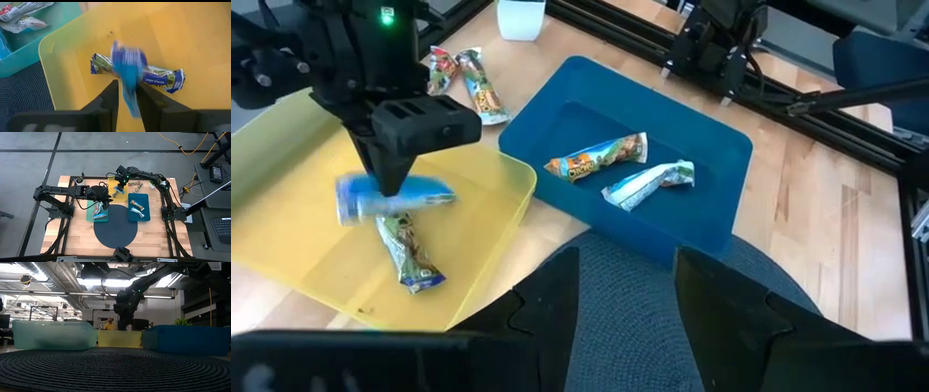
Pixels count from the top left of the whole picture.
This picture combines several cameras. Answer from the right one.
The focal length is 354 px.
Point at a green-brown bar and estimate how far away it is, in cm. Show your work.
Pixel: (408, 253)
Endpoints: (387, 217), (426, 288)
Size in pixels = √((426 − 387)² + (288 − 217)²) = 81 px
True size ≈ 7.9 cm
Distance = focal length × true size / size in pixels = 354 × 7.9 / 81 = 34.5 cm
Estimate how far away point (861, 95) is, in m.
0.481
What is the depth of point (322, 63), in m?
0.213
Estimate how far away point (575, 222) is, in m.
0.404
